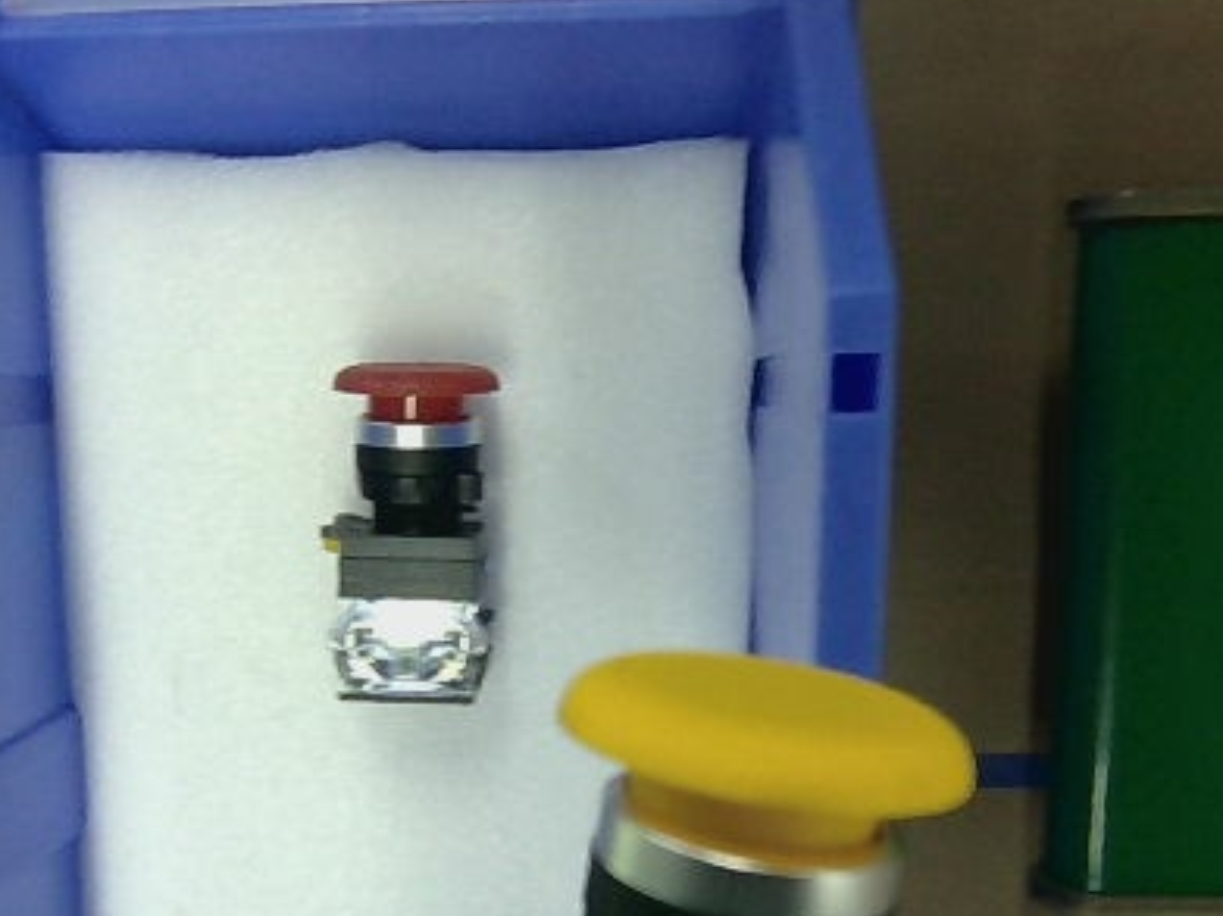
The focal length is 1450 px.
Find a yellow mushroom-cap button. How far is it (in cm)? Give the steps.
Location: (758, 758)
Endpoints: (564, 723), (967, 797)
Apparent size = √((967 − 564)² + (797 − 723)²) = 410 px
True size ≈ 3.9 cm
Distance from the camera = focal length × true size / apparent size = 1450 × 3.9 / 410 = 13.8 cm
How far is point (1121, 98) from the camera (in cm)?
37.2
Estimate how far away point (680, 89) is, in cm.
32.9
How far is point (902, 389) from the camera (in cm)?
38.3
